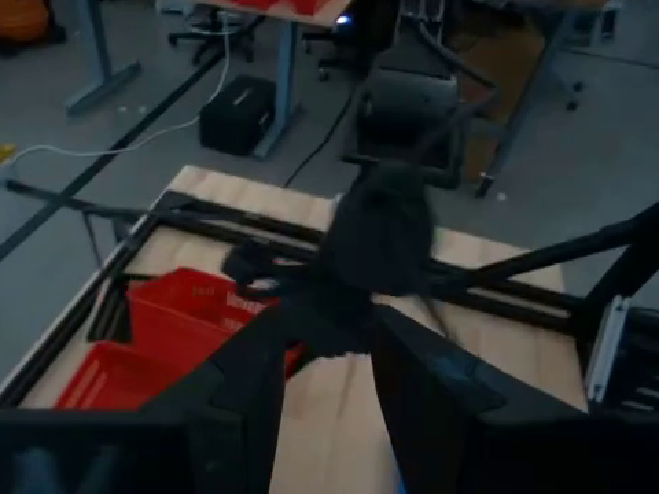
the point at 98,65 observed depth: 2.64 meters
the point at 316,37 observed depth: 3.57 meters
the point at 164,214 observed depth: 0.78 meters
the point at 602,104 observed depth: 3.49 meters
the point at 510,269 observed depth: 0.68 meters
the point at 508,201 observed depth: 2.46 meters
